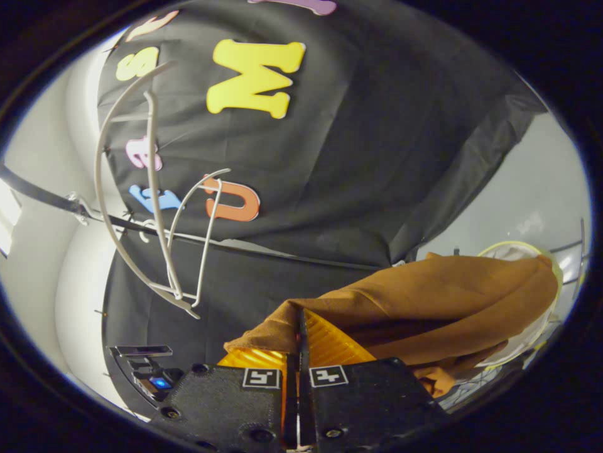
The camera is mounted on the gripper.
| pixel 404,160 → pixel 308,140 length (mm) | 443 |
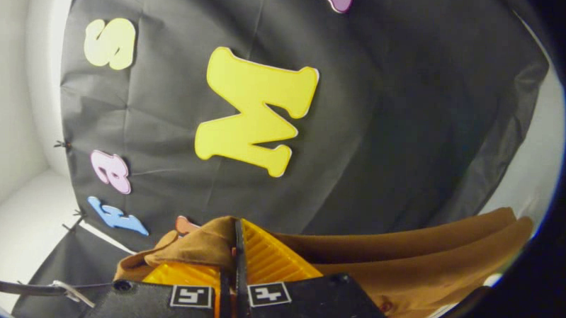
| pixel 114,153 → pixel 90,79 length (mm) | 351 |
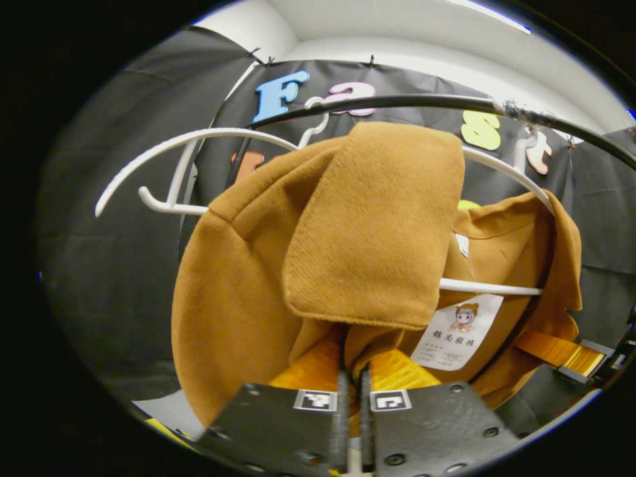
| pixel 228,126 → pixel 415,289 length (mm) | 958 |
